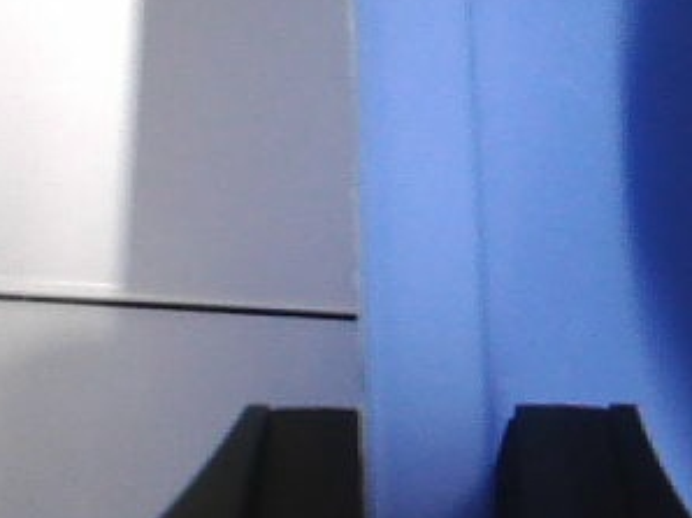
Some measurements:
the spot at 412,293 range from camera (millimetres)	109
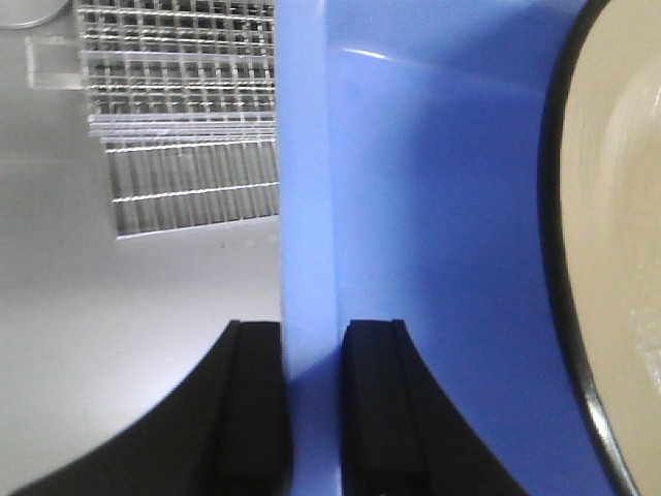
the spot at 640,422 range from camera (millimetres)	123
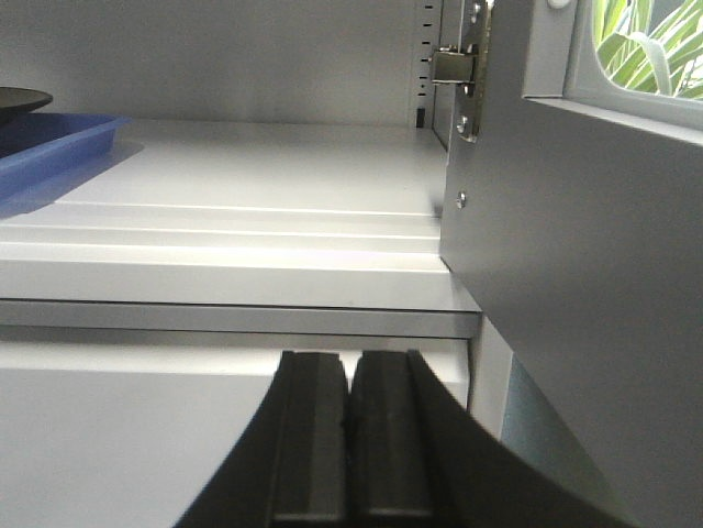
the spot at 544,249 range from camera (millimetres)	208
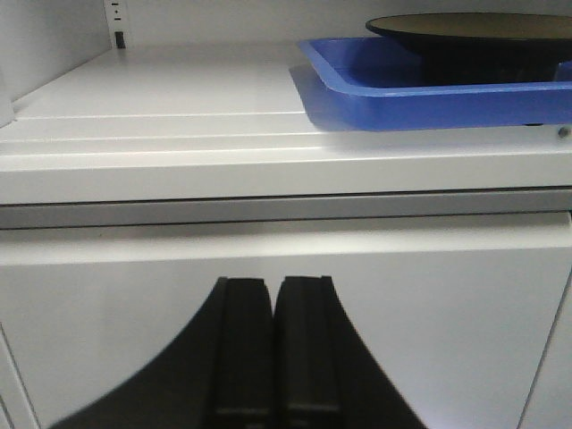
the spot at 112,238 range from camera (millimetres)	304
